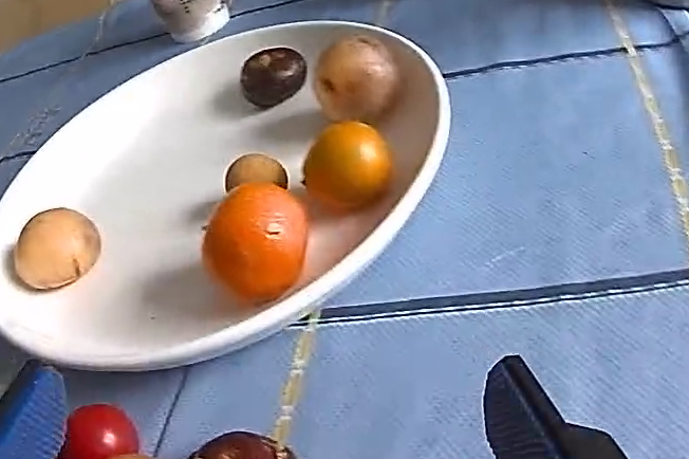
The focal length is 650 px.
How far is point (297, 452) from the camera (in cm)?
21.9
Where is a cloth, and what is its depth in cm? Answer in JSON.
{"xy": [592, 163], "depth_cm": 26.9}
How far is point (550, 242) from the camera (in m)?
0.247
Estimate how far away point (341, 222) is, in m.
0.288
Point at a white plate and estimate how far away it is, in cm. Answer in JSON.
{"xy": [63, 311], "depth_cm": 30.6}
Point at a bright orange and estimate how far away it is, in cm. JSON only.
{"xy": [256, 239], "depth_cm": 24.2}
